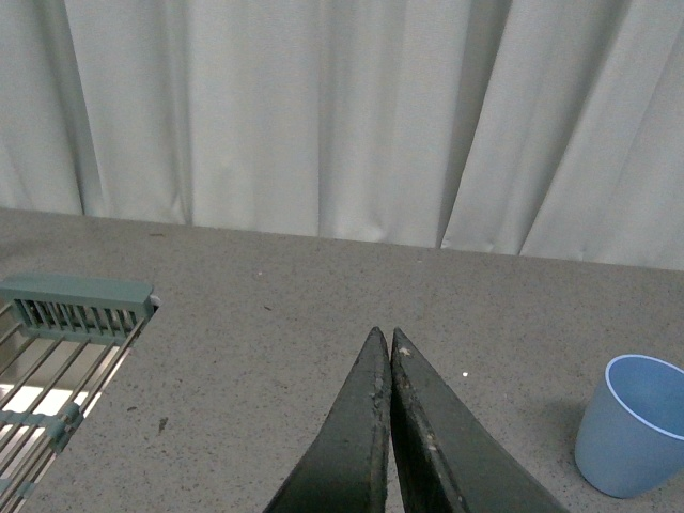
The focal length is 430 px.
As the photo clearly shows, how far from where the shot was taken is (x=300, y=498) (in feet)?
0.181

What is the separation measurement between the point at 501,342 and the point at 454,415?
469mm

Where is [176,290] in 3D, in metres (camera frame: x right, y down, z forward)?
(-0.213, 0.036, 0.550)

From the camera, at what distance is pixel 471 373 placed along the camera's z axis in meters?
0.460

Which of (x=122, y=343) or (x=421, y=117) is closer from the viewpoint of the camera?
(x=122, y=343)

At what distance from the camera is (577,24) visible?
50.5 cm

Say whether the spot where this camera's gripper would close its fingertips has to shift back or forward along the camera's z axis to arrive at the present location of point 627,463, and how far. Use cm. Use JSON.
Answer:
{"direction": "forward", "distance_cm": 21.8}

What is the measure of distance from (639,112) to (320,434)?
0.635 metres

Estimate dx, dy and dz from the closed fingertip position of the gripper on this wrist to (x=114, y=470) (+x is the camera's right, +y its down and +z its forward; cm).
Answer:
(-19.6, 15.2, 24.4)

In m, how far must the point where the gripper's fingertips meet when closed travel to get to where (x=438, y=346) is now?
0.409

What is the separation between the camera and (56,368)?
1.522 feet

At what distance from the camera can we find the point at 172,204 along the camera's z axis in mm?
695

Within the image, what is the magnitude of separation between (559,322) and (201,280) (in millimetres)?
468

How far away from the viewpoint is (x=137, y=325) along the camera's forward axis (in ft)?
1.573

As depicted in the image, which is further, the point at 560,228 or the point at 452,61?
the point at 560,228

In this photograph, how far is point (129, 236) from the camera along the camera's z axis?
25.66 inches

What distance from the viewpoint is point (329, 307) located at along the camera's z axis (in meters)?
0.537

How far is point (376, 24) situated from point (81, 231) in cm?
52.7

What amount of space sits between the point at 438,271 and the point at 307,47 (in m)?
0.349

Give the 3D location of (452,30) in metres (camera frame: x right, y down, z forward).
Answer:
(0.134, -0.279, 0.509)

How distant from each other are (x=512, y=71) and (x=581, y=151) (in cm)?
14.7

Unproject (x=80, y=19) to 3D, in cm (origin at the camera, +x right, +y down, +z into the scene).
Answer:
(-32.8, -30.5, 53.1)

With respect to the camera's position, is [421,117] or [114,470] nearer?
[114,470]

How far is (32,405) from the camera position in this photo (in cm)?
41.2

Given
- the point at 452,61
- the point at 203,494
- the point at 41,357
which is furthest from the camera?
the point at 452,61

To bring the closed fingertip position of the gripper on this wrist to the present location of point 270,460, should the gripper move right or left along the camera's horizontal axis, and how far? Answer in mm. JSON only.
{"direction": "left", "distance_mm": 71}

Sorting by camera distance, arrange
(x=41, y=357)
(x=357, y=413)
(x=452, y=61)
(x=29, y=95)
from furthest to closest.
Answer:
1. (x=29, y=95)
2. (x=452, y=61)
3. (x=41, y=357)
4. (x=357, y=413)
